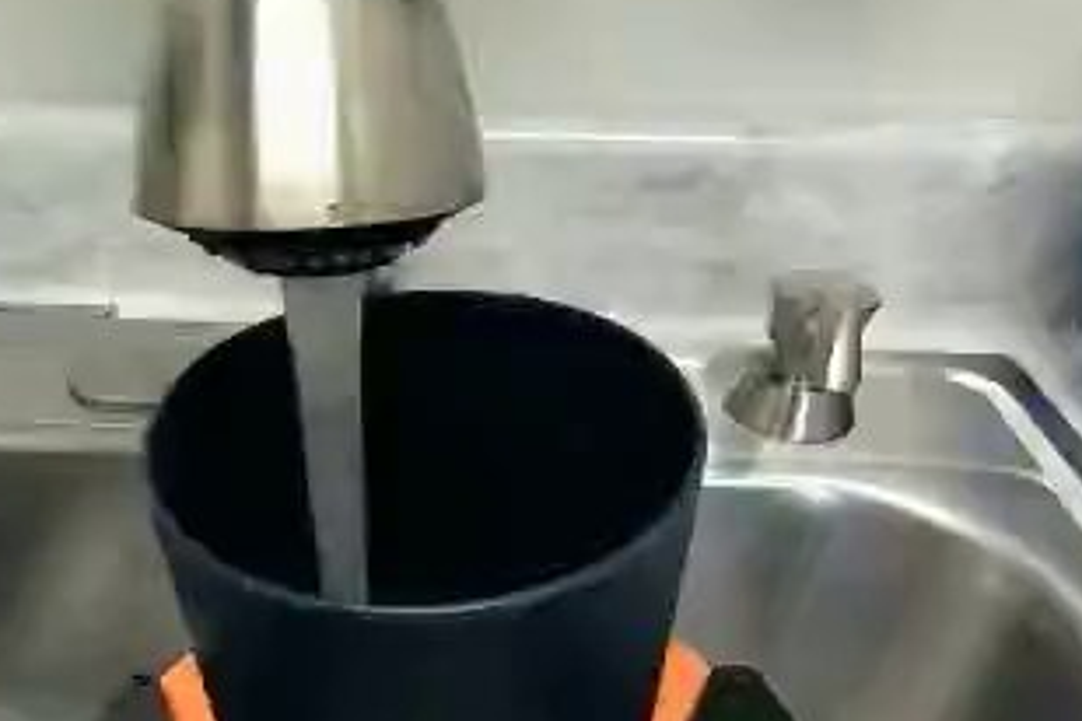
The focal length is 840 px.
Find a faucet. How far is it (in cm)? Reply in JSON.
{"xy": [793, 390], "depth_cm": 34.4}
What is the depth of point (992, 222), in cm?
38.2
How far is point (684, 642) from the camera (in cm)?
36.8
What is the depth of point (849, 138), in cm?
37.2
